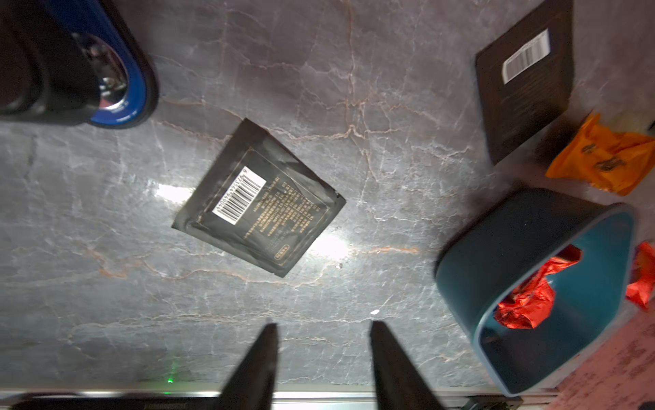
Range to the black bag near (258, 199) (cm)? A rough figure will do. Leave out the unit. 16
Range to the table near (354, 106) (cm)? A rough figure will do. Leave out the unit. 15
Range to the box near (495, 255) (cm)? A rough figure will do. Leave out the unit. 19
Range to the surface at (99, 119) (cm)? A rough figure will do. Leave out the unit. 11
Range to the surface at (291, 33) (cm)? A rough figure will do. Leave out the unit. 12
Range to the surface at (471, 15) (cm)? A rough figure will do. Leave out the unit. 15
